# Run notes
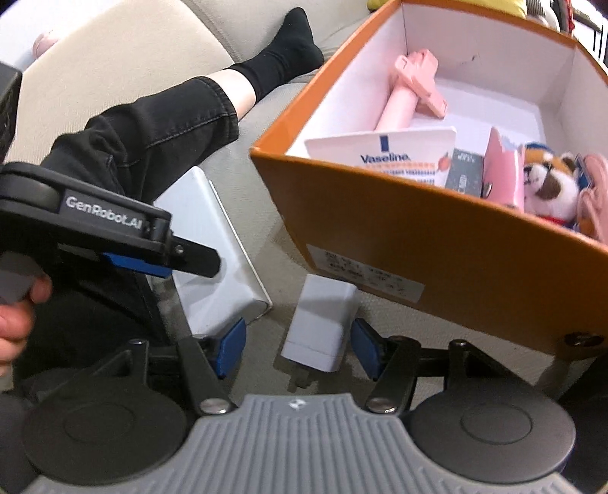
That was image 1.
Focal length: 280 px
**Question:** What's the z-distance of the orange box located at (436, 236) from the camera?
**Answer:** around 10.4 centimetres

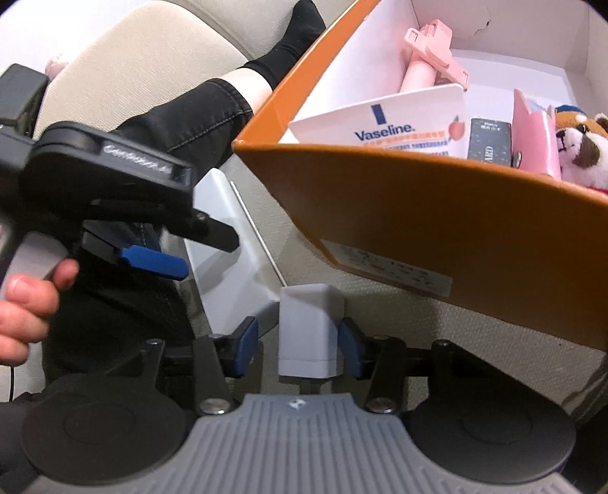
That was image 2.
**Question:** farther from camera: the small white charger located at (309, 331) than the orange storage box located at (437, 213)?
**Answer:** yes

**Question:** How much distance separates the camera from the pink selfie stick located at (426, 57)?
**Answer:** around 19.4 centimetres

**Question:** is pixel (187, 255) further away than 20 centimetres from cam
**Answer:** yes

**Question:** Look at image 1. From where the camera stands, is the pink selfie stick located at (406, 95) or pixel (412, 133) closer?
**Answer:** pixel (412, 133)

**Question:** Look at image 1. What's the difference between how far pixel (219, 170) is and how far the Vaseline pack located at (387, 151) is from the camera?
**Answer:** around 19.3 centimetres

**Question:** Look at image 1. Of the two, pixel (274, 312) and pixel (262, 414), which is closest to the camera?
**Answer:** pixel (262, 414)

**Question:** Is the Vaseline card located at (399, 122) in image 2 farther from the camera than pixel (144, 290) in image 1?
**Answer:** no

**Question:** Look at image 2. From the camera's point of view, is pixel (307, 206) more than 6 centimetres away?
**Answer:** yes

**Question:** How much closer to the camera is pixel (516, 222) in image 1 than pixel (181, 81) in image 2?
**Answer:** 27.3 centimetres

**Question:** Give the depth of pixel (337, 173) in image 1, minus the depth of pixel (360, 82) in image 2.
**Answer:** -6.0 centimetres

